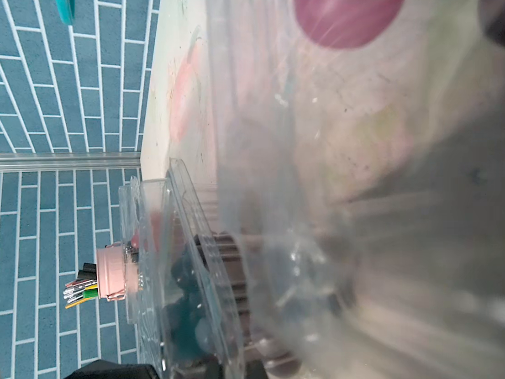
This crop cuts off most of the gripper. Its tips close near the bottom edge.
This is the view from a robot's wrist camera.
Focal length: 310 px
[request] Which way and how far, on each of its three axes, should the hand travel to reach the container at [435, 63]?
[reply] right by 5.9 cm; up by 8.0 cm; forward by 3.2 cm
